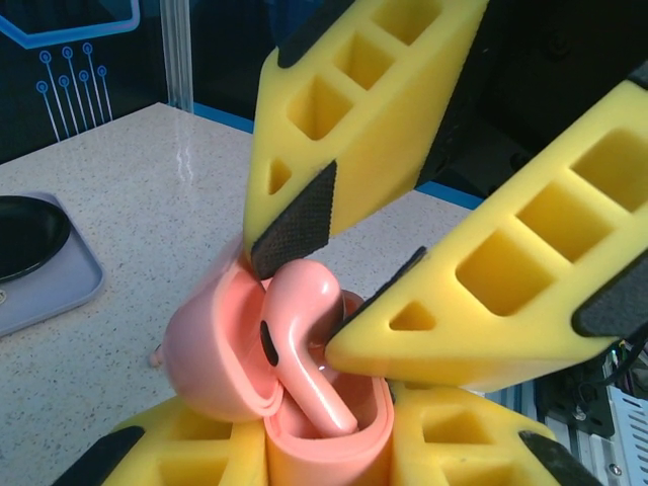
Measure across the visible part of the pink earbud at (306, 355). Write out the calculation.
Physical size ≈ 2.7 cm
Endpoints: (296, 261), (314, 426)
Size in the image = √((314 − 296)² + (426 − 261)²) = 166 px
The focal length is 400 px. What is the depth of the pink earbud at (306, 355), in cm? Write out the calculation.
Depth = focal length × physical size ÷ size in the image = 400 × 2.7 ÷ 166 = 6.5 cm
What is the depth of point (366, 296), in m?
0.473
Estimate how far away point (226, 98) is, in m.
0.825
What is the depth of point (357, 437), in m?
0.061
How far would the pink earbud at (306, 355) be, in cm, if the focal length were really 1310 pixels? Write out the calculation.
Depth = focal length × physical size ÷ size in the image = 1310 × 2.7 ÷ 166 = 21.3 cm
